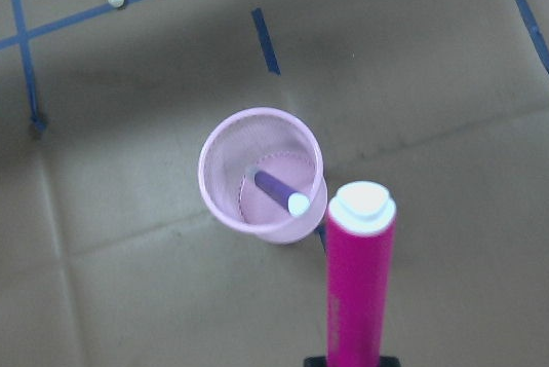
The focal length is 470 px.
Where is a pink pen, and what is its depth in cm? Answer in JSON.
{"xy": [362, 208], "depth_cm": 10.1}
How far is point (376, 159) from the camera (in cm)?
43.1
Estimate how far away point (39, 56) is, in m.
0.48
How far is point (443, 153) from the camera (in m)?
0.43
